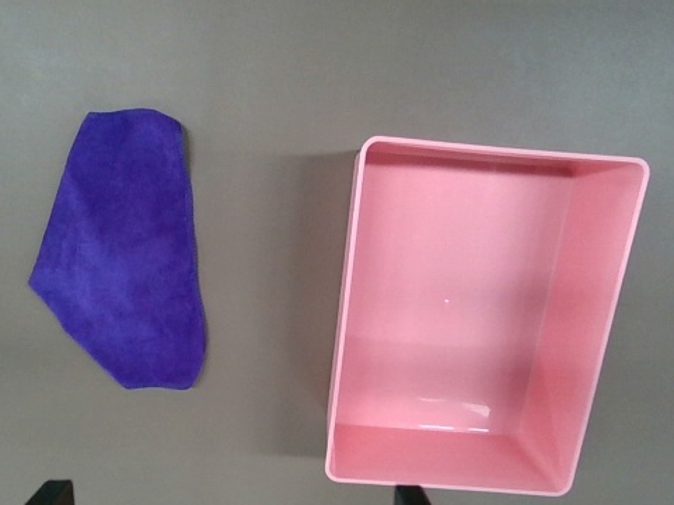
How far apart are the purple cloth at pixel (114,272) and the pink bin at pixel (485,263) in real space, point to point? (Unit: centimetres) Digits only.
Answer: 38.5
To pick up the purple cloth at pixel (114,272), how wide is it across? (Unit: centimetres) Digits only.
Answer: 16.8
Whats the length of the purple cloth at pixel (114,272)
(Unit: centimetres) Digits only.
Answer: 28.8
